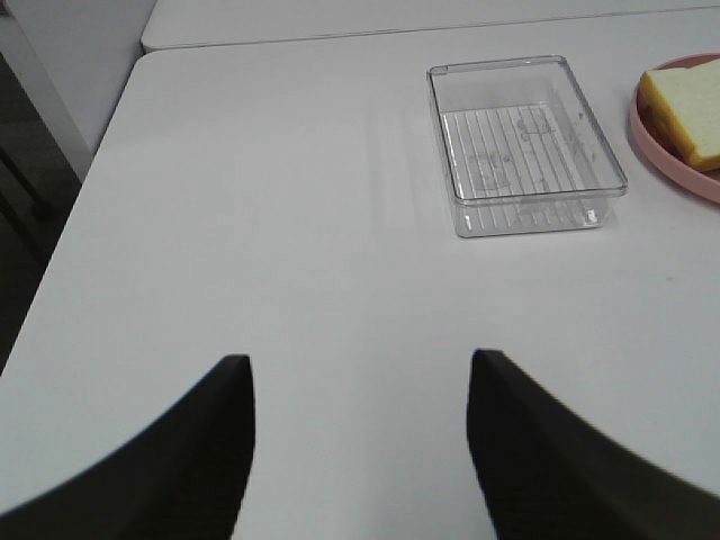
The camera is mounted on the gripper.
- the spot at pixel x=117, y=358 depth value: 41cm
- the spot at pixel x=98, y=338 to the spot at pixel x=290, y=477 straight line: 19cm
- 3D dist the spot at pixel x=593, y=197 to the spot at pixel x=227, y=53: 47cm
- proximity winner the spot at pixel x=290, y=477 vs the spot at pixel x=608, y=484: the spot at pixel x=608, y=484
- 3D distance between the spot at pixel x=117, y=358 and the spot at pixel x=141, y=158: 23cm
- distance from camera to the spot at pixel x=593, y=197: 44cm
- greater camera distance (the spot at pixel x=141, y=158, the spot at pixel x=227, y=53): the spot at pixel x=227, y=53
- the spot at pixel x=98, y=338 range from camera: 43cm
